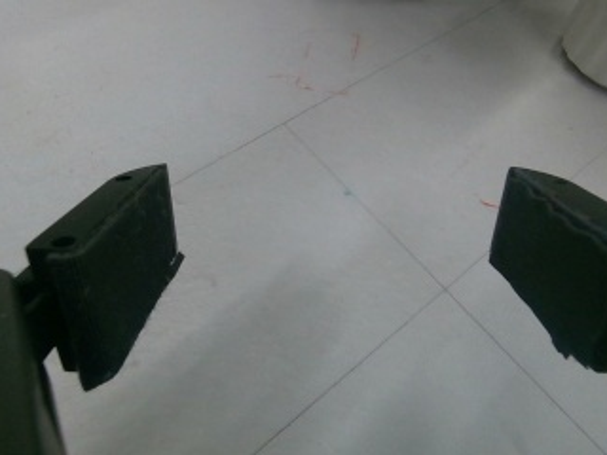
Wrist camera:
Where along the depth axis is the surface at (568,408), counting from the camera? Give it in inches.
4.9 in
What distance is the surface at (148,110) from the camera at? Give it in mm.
176 mm
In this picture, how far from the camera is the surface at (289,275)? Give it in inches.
5.6 in
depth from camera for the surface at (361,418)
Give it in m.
0.121 m
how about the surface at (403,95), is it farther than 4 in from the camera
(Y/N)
Y
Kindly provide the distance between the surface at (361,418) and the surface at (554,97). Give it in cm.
16.8 cm
